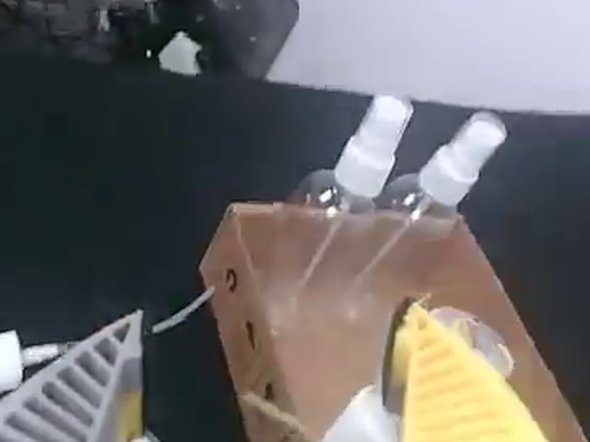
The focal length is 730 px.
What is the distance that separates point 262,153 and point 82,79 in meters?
0.122

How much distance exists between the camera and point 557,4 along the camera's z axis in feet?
2.828

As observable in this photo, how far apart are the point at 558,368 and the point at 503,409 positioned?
40.5 centimetres

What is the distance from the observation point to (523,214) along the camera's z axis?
0.567 meters

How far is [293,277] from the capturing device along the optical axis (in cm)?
41.0

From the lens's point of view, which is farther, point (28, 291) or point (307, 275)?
point (307, 275)

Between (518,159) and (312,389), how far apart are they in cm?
32.1

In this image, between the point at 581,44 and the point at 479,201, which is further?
the point at 581,44

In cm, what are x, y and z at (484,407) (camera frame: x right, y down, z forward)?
(2.6, 2.5, 10.3)

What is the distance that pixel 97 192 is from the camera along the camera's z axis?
15.44 inches

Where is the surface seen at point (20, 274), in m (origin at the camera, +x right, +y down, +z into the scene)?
(-0.132, 0.026, 0.342)

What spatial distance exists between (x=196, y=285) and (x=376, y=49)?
83.2 cm

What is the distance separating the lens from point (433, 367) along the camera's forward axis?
0.112 meters

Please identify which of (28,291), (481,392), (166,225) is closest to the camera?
(481,392)

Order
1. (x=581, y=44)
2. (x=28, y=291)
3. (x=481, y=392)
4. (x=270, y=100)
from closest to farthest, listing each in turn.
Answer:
(x=481, y=392) → (x=28, y=291) → (x=270, y=100) → (x=581, y=44)

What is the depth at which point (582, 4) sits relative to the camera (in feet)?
2.737

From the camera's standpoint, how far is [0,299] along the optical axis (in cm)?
32.9

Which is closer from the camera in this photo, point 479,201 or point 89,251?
point 89,251

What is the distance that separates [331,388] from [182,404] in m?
0.084

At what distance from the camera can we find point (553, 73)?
0.861 meters

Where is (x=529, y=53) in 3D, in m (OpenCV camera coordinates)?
(0.276, -0.198, 0.893)

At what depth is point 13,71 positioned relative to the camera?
418 millimetres

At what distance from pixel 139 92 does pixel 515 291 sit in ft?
0.923
